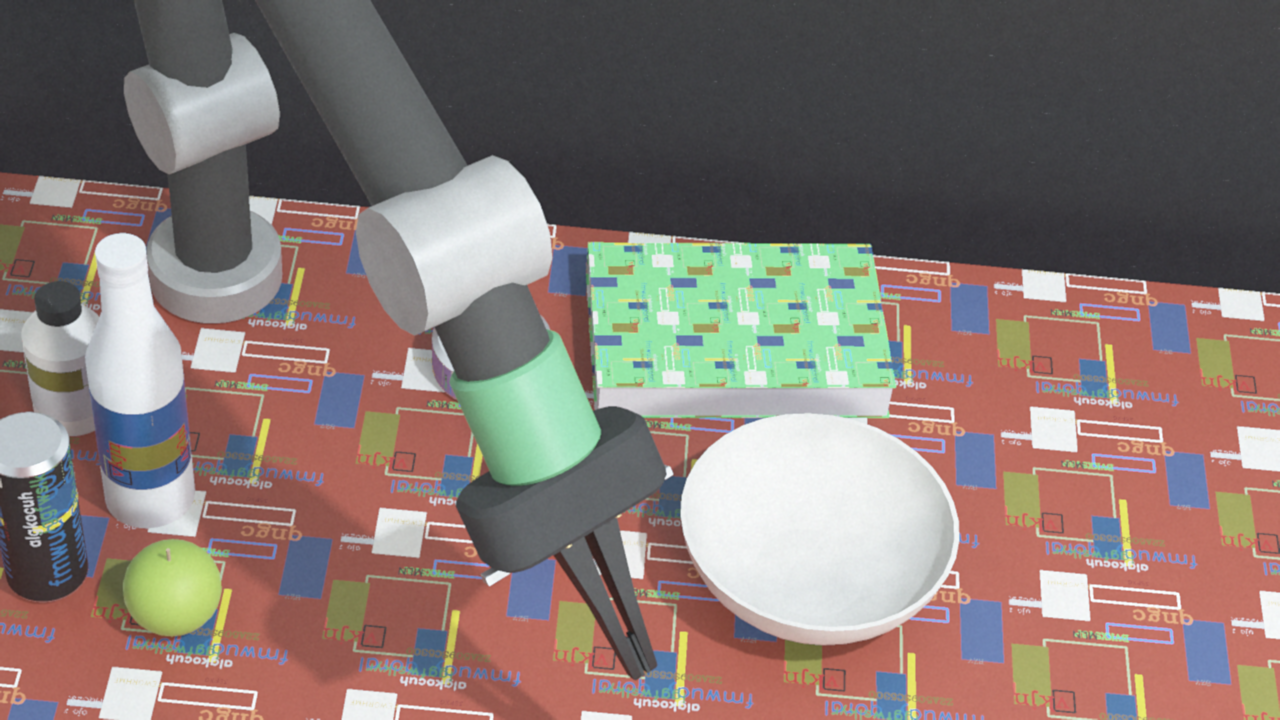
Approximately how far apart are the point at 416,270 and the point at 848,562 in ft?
1.596

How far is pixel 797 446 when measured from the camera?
1.675m

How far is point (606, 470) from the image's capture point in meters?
1.367

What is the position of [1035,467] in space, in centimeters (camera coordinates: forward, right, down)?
(172.9, 27.9, 7.6)

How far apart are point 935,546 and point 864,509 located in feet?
0.218

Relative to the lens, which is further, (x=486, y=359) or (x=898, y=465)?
(x=898, y=465)

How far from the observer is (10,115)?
2.080 meters

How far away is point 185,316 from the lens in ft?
5.785

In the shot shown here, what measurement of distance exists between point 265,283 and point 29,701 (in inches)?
14.57

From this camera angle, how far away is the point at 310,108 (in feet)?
6.731

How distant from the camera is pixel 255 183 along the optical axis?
2.119 meters

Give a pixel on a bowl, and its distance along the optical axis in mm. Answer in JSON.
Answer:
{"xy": [818, 527], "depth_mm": 1672}

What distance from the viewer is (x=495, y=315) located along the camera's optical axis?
132.0 cm

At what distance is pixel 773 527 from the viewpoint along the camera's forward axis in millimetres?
1668

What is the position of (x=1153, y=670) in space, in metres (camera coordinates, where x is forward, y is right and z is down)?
(1.614, 0.339, 0.205)

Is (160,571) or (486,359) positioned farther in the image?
(160,571)

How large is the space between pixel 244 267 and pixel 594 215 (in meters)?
0.439

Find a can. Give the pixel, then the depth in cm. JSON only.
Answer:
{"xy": [39, 509], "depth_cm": 151.9}

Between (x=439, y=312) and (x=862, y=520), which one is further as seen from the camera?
(x=862, y=520)
